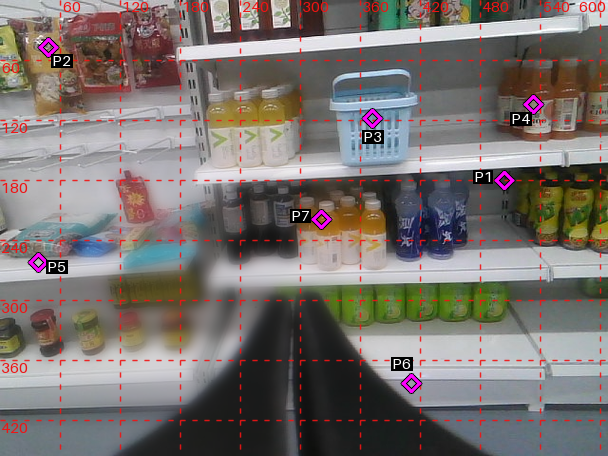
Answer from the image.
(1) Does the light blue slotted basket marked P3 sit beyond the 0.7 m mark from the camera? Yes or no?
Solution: yes
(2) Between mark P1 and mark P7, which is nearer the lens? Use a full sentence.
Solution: Between mark P7 and mark P1, the one closer to the camera is mark P7.
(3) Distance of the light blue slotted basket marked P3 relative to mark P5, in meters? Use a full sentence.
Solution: The distance of mark P5 from the light blue slotted basket marked P3 is about 1.00 m.
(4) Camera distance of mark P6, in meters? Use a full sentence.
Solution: The camera is separated from mark P6 by 1.28 m.
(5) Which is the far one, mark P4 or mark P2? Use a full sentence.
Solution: Checking mark P4 against mark P2, the farther from the camera turns out to be mark P2.
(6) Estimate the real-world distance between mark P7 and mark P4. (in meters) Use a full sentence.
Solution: A straight line from mark P7 to mark P4 would be 0.60 m long.
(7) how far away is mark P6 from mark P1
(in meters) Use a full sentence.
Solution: The distance from mark P1 to mark P6 is 0.69 m.
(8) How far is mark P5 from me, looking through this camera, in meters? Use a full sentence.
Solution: The estimated depth of mark P5 from the camera is 1.33 m.
